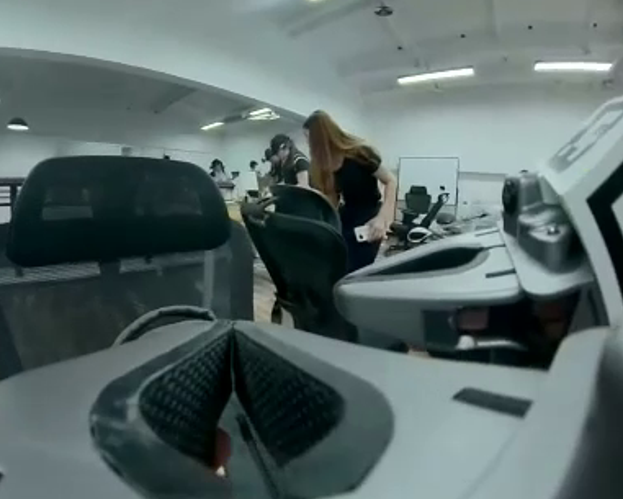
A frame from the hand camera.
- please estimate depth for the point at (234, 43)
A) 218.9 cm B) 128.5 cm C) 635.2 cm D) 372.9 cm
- A
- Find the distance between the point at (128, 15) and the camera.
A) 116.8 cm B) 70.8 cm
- A
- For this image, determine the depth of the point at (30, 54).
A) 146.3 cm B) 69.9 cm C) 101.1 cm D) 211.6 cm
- B
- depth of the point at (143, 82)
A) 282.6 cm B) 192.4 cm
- A
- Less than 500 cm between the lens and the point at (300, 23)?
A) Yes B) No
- A
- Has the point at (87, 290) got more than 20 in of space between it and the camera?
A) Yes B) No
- B
